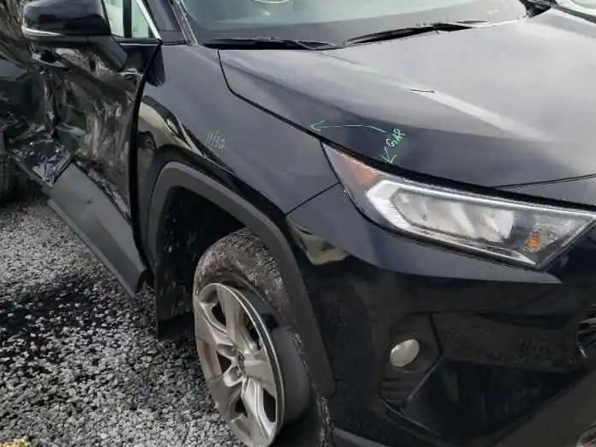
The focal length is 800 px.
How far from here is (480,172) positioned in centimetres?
186

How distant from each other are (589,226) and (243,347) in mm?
1095

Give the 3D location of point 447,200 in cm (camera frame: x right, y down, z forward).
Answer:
(35, -5, 185)

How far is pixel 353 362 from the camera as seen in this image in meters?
1.94

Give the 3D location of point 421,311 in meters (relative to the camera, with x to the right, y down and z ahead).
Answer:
(0.28, 0.20, 1.81)

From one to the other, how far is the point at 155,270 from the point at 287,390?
71 centimetres

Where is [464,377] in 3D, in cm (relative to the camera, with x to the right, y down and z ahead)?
(38, 35, 184)

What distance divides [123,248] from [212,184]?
78 cm

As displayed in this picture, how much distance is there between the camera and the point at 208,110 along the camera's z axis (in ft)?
7.54

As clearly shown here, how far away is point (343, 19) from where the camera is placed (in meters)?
2.71

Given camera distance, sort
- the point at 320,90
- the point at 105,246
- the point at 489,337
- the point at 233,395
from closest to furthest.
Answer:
the point at 489,337, the point at 320,90, the point at 233,395, the point at 105,246

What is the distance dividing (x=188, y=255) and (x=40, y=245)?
1.75 metres

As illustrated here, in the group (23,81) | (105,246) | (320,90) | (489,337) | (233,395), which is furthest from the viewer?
(23,81)

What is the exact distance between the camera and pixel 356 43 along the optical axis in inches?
101

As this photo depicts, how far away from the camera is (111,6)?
112 inches

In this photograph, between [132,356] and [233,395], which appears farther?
[132,356]

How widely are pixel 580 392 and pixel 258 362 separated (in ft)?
3.01

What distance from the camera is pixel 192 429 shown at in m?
2.71

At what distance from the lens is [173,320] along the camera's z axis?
2813 mm

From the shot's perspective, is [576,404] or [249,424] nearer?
[576,404]

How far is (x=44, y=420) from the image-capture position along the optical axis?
9.16 feet

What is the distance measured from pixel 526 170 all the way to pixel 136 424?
1.59 m

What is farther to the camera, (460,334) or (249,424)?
(249,424)
